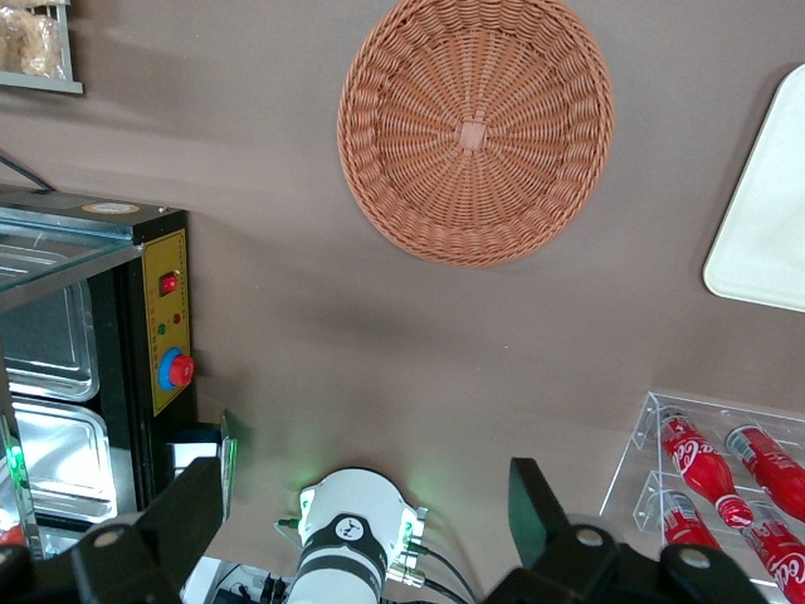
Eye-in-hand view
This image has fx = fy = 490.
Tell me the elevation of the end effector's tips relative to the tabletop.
I'd estimate 48.5 centimeters.

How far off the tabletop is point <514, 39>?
Its height is 1.9 centimeters.

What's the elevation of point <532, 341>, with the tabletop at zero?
Its height is 0.0 centimeters.

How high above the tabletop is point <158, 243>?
Its height is 7.8 centimeters.

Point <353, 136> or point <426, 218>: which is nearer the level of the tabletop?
It's point <426, 218>.

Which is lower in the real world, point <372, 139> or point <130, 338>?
It's point <372, 139>.

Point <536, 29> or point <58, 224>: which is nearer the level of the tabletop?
Point <536, 29> is lower.

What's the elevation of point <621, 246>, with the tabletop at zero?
It's 0.0 centimeters up.

